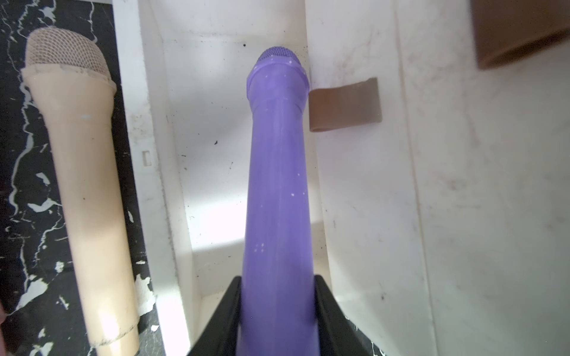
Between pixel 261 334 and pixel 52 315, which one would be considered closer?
pixel 261 334

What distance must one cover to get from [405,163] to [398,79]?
0.105ft

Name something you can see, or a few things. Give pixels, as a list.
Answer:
- purple mic (278,169)

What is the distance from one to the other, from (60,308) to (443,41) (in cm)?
28.5

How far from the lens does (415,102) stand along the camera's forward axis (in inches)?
2.96

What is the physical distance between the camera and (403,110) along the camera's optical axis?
8.0cm

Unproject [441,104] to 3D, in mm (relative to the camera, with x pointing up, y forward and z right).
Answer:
(22, 67, 54)

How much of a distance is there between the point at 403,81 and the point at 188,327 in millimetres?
169

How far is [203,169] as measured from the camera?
0.652 ft

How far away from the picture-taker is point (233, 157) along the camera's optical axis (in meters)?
0.209

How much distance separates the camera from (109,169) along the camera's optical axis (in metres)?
0.153

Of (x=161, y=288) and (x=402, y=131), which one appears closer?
(x=402, y=131)

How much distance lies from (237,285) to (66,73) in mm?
173

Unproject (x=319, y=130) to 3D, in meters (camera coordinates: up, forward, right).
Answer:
(0.023, 0.113, 0.023)

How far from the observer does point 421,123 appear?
0.073 meters

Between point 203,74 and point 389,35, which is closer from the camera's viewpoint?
point 389,35

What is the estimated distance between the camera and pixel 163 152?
0.449 feet

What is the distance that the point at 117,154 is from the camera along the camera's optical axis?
0.178m
